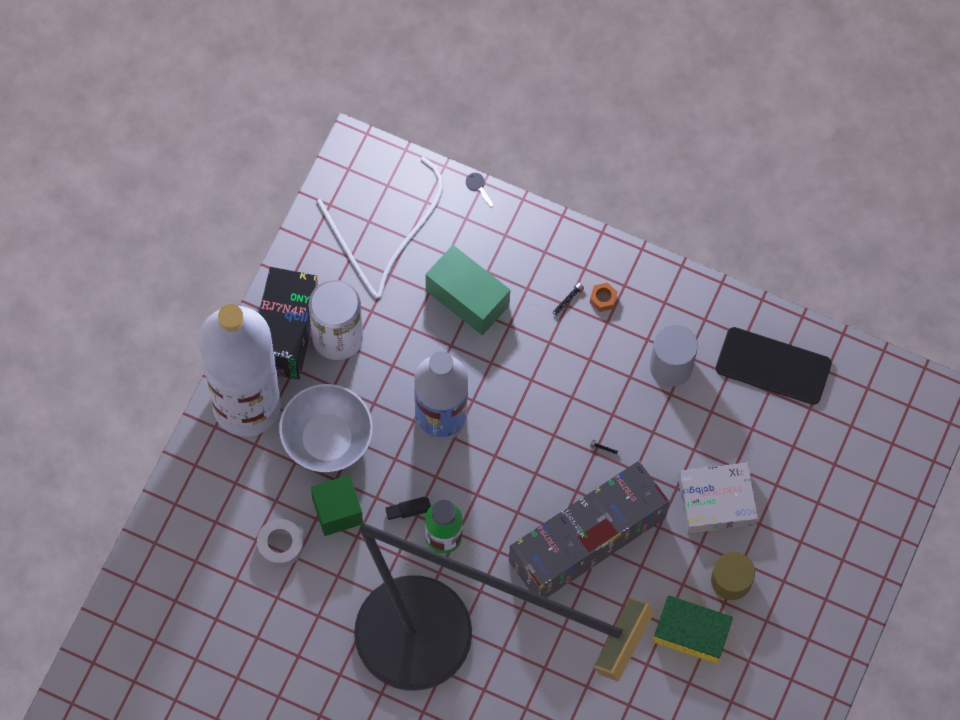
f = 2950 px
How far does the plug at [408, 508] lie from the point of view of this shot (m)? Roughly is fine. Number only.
3.7
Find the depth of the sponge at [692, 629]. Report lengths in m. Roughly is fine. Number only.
3.7
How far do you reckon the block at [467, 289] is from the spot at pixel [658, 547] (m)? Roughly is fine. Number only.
0.4
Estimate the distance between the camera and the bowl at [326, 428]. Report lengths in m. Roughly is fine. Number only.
3.8
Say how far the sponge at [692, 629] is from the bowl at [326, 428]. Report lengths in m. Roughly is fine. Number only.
0.5
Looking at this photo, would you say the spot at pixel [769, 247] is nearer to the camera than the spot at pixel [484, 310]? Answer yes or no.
No
